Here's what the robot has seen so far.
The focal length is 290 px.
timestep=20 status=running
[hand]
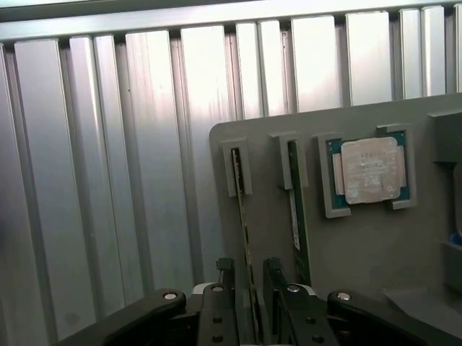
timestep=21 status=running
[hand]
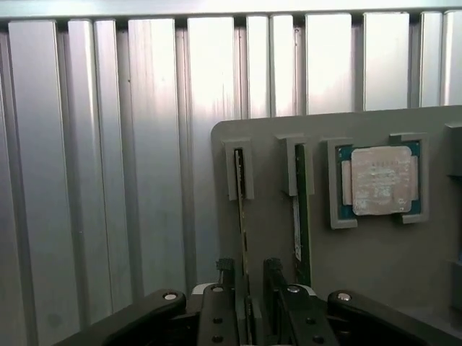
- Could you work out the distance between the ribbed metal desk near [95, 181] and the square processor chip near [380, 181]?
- About 189 mm
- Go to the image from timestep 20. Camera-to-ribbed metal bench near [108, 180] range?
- About 210 mm
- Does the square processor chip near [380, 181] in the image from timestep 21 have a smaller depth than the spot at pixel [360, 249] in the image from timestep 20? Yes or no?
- Yes
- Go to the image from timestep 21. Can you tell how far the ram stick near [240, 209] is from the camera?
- About 173 mm
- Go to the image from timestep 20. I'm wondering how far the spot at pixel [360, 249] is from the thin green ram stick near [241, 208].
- About 94 mm
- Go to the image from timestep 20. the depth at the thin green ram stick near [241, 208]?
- About 191 mm
